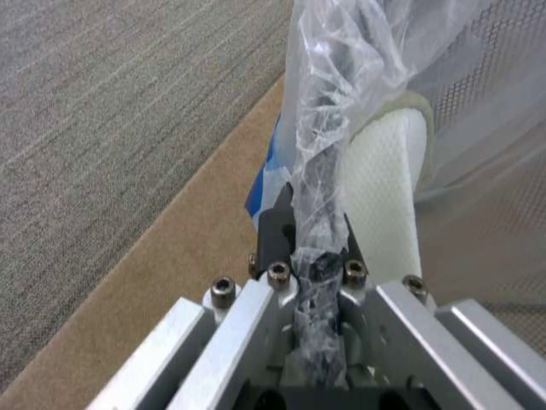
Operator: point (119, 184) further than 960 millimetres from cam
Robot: no
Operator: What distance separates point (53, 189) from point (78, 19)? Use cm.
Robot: 36.0 centimetres
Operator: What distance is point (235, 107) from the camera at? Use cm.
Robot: 61.1 centimetres
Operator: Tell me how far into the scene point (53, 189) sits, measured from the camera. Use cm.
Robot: 46.8 centimetres
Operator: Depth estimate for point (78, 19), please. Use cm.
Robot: 63.8 centimetres
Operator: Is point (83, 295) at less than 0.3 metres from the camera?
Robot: no
